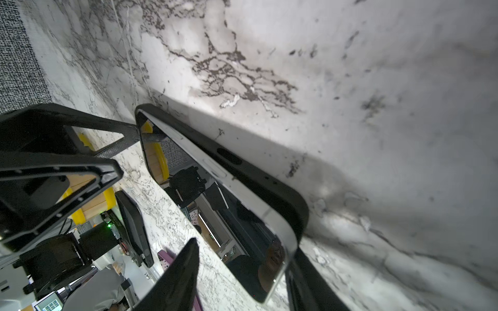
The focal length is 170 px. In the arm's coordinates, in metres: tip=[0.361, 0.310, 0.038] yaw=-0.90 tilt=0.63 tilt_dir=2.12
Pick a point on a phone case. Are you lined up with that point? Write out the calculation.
Phone case: pixel (271, 193)
Where the gripper would land if lowered vertically: (248, 238)
Offset right in the picture: about 0.011 m
Offset up in the picture: about 0.031 m
Picture right, in the arm's axes = (cos(yaw), sin(yaw)) = (cos(-0.90), sin(-0.90)) = (0.622, -0.783)
Picture up, in the arm's axes = (-sin(yaw), cos(yaw)) = (0.783, 0.622)
Move = offset right * picture right + offset up * picture up = 0.011 * (0.622, -0.783) + 0.031 * (0.783, 0.622) = (0.031, 0.011) m
New position = tip + move = (0.361, 0.310) + (0.031, 0.011) = (0.392, 0.321) m
Distance to move = sqrt(0.031^2 + 0.011^2) = 0.033 m
Lined up (within 0.02 m)? 0.033 >= 0.02, so no
